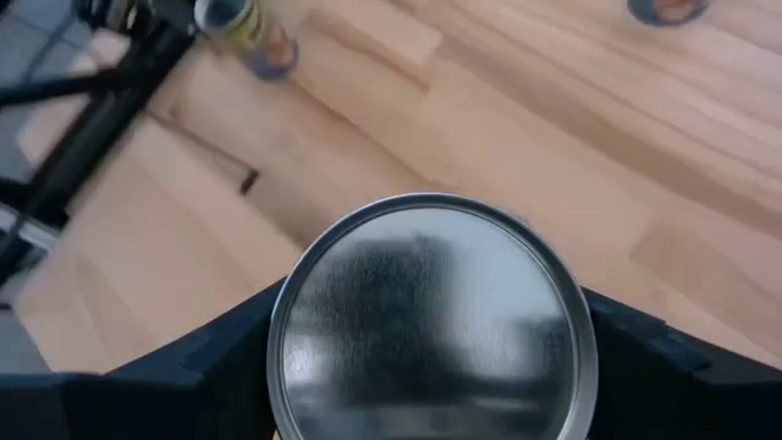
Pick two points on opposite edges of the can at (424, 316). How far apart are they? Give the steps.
Actual size ≈ 6.6 cm
Edges: (273, 316), (589, 316)
Size in the image = 589 − 273 = 316 px
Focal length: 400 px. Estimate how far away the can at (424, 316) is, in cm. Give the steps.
Distance = focal length × actual size / size in the image = 400 × 6.6 / 316 = 8.4 cm
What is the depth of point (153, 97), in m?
0.534
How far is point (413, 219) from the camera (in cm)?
8.8
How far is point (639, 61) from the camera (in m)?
0.360
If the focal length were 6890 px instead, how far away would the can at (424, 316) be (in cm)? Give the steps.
Distance = focal length × actual size / size in the image = 6890 × 6.6 / 316 = 143.9 cm
